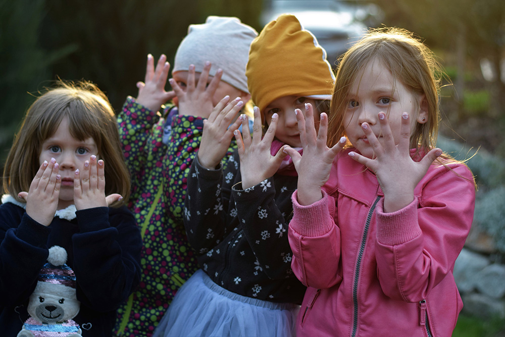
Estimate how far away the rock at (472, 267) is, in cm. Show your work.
Edge pixels: (482, 256), (460, 291)
Real span ≈ 30.6 cm
Span in the image = √((482 - 460)² + (291 - 256)²) = 41 px
Focal length ≈ 500 px
Depth = focal length × real span / span in the image = 500 × 30.6 / 41 = 373.2 cm
